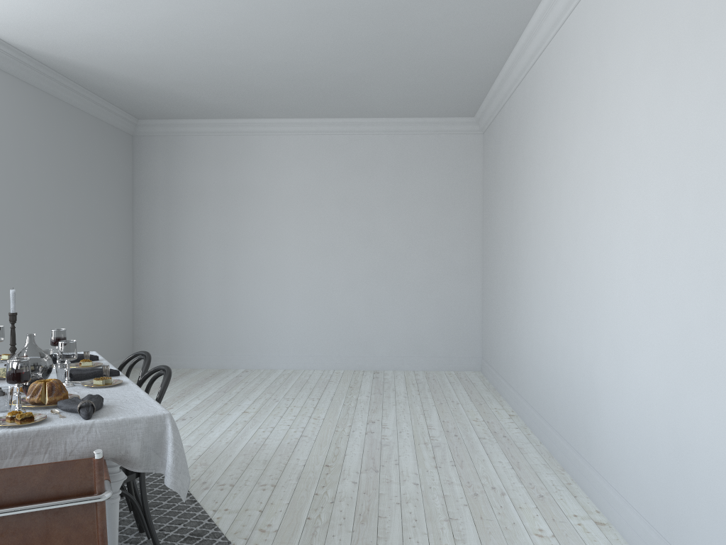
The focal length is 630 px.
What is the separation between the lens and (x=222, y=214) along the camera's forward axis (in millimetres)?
8514

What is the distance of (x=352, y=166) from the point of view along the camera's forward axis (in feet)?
27.7

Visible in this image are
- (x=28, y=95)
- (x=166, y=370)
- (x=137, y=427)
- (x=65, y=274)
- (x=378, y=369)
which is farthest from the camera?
(x=378, y=369)

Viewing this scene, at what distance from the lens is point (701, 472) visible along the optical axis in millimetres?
2520

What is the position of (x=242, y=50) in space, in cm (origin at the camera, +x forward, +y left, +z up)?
(566, 109, 200)

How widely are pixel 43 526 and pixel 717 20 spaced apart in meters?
2.97

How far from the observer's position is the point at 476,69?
20.3 feet

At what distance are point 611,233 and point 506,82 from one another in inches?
128

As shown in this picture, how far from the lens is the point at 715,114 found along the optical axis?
95.6 inches

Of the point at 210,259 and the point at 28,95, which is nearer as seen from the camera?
the point at 28,95

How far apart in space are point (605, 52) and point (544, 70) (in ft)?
4.78

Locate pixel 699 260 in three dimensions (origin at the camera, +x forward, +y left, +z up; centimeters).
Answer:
(255, -136, 5)

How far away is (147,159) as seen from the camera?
8.55 m

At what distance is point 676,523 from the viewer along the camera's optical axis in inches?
108

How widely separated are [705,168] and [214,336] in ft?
23.1

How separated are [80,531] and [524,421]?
441 cm

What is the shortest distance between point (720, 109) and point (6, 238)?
5.71 m

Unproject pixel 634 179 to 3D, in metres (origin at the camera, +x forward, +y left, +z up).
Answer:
(3.22, -1.39, 0.47)

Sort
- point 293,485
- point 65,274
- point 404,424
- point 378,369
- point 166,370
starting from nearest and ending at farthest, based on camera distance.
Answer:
point 166,370
point 293,485
point 404,424
point 65,274
point 378,369

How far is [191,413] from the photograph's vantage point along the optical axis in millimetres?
5979

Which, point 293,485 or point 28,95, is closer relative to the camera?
point 293,485

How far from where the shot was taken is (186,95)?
720cm

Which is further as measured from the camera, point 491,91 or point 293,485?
point 491,91
